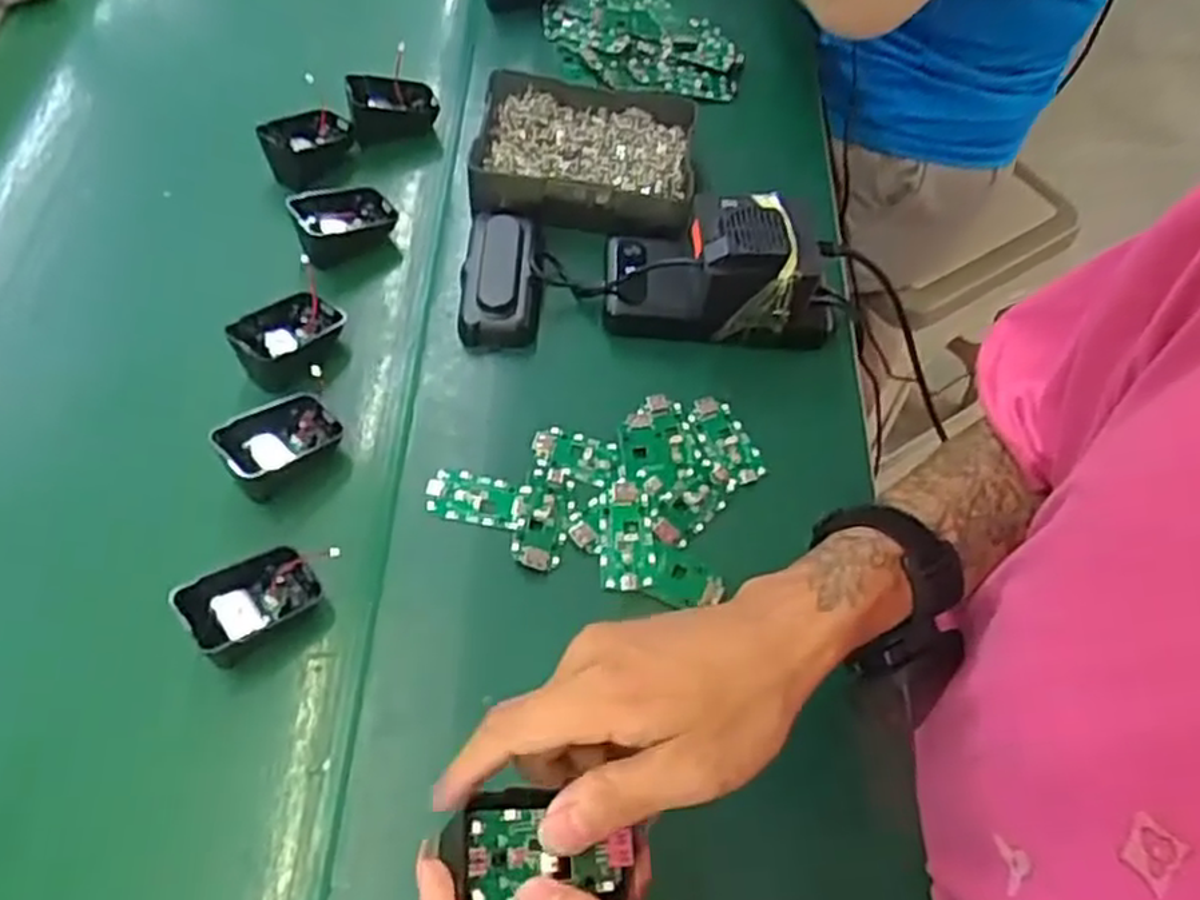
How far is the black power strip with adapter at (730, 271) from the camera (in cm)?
59.1
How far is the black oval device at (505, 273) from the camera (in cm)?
60.2
